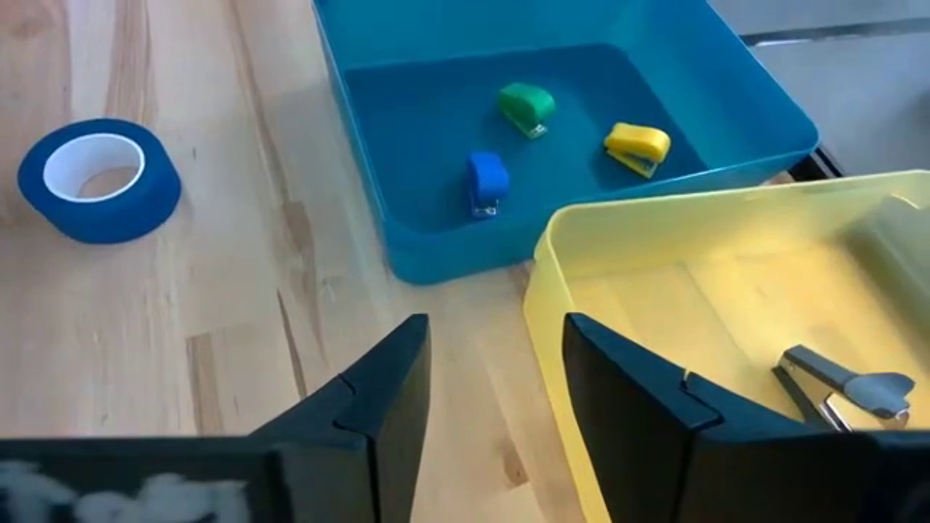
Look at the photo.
Question: Find how much the blue tape roll at (99,177) is above or below the end effector axis, per the wrist camera.
Answer: up 0.008 m

Question: The grey stapler remover at (842,391) — how much sideways and how much up or down to line up?
Answer: right 0.169 m, down 0.081 m

Question: left or right for the blue tape roll at (99,177)
Answer: left

